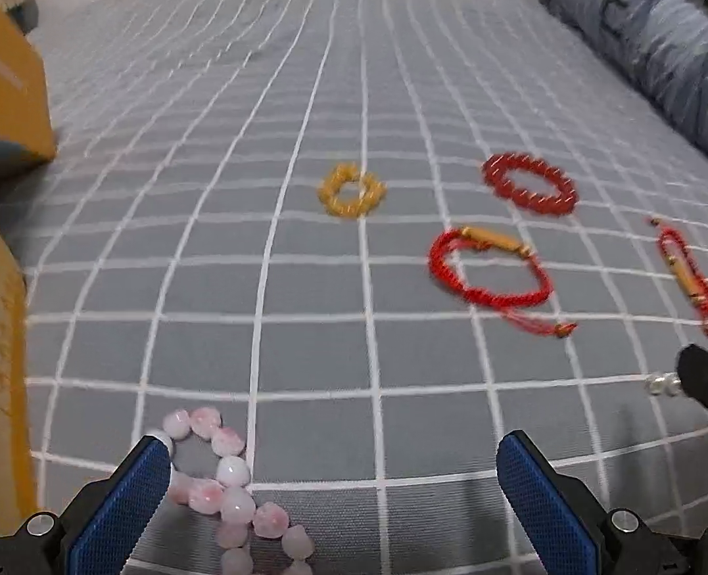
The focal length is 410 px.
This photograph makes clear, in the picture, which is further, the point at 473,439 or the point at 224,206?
the point at 224,206

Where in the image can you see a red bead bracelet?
(530,183)

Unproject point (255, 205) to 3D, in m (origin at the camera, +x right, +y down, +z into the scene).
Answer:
(-0.058, -0.050, 0.235)

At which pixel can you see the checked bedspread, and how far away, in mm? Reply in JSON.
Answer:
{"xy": [271, 96], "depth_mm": 363}

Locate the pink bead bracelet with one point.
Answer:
(241, 506)

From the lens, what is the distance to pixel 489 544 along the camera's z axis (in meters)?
0.121

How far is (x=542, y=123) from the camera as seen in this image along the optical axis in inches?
14.38

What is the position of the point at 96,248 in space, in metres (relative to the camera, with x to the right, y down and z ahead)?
(-0.153, -0.027, 0.206)

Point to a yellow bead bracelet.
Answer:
[351, 191]

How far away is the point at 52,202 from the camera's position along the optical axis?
0.240 m

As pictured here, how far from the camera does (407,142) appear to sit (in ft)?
0.983

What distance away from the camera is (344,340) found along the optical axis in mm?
174

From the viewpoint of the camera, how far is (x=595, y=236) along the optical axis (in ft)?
0.783

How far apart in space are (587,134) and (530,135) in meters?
0.094

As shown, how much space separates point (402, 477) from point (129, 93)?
0.499 metres

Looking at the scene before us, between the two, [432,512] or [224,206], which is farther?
[224,206]

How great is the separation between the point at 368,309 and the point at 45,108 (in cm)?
36.4

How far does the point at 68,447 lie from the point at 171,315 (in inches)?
3.15

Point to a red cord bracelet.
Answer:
(491, 270)

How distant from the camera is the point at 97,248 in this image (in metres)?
0.207

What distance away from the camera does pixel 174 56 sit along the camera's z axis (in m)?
0.484

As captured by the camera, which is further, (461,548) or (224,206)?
(224,206)
